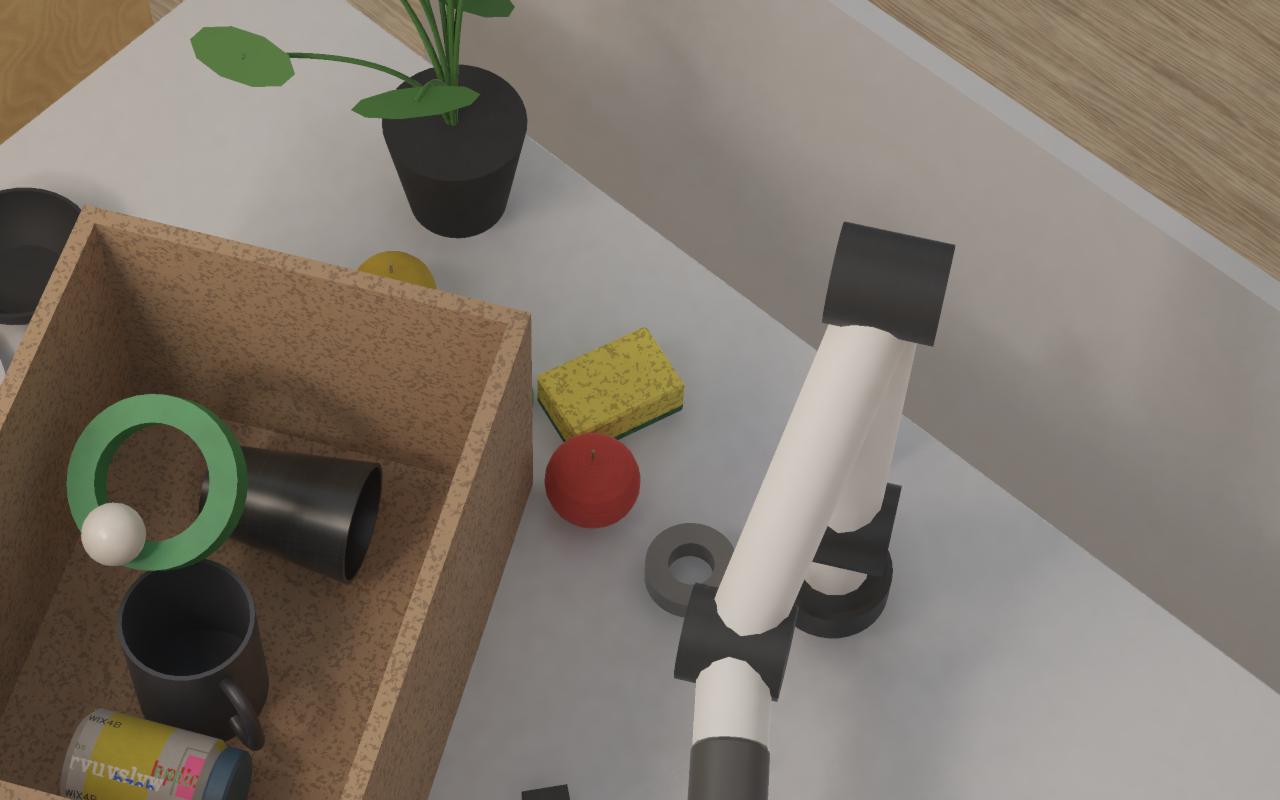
1. Need depth of the ball at pixel (113, 534) from the camera. Give it in m.
The depth is 1.70 m.
2. how far apart the sponge at pixel (612, 389) and the ball at pixel (113, 534)
Give it in m.
Best guess: 0.39 m.
3. How far does the cup at pixel (309, 509) lie from the point of view of this shot in m?
That's 1.81 m.
4. Say the depth of the mug at pixel (193, 641). Give it in m.
That's 1.84 m.
5. What's the camera's distance to the sponge at pixel (612, 389) in m?
1.92 m or so.
